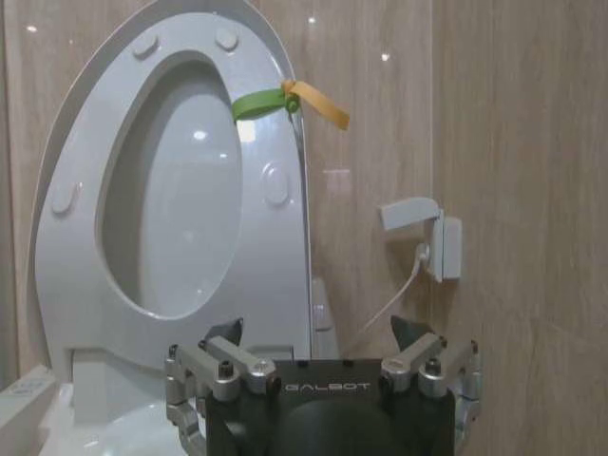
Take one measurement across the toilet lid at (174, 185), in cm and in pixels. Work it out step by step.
Actual size ≈ 37.1 cm
Edge pixels: (39, 194), (302, 178)
Size in the image = sqrt((302 - 39)^2 + (194 - 178)^2) = 263 px
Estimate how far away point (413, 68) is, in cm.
76.3
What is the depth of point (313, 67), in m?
0.771
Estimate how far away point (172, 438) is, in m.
0.426
